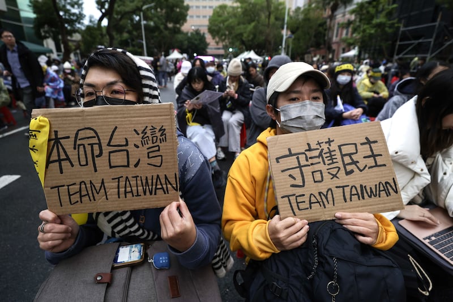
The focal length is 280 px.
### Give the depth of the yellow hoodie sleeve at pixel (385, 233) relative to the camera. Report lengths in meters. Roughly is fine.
0.73 m

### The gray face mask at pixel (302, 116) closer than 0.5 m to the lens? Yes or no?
no

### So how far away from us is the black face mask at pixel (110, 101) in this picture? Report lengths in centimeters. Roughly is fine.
70 cm

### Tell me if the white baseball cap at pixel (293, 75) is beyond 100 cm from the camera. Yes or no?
no

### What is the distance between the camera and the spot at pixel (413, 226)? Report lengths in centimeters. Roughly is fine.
94 cm

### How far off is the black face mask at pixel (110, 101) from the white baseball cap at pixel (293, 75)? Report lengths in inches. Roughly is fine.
19 in

